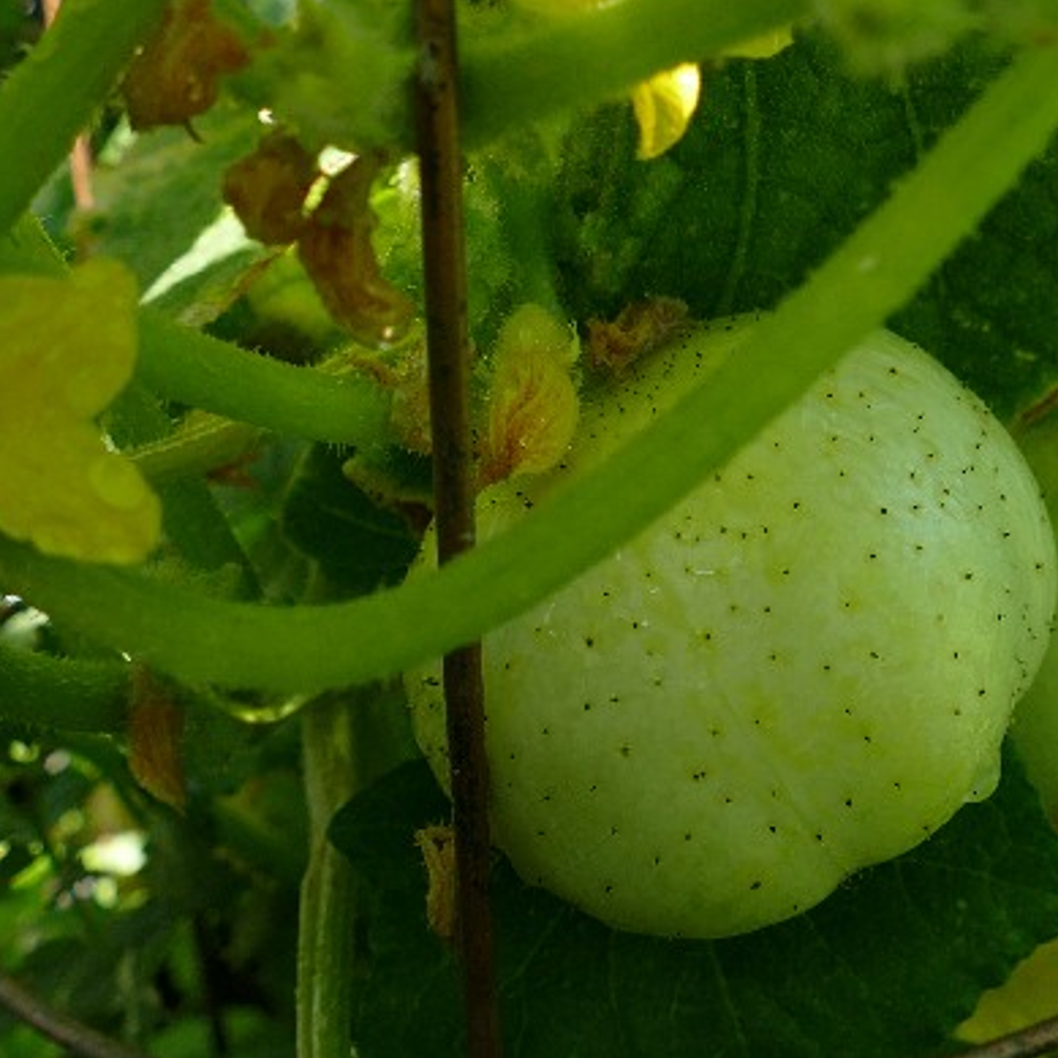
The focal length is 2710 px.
Q1. For my lab report, what is the width of the round pale green cucumber at pixel (771, 654)? [inches] Just the number.
A1. 2.9

Q2. Tell me the distance from the camera to the round pale green cucumber at pixel (771, 654). [inches] Just the number.
A2. 12.0

Q3. Which object has the greater depth, the green leaf at pixel (874, 131) or the hairy stem at pixel (667, 441)?
A3. green leaf

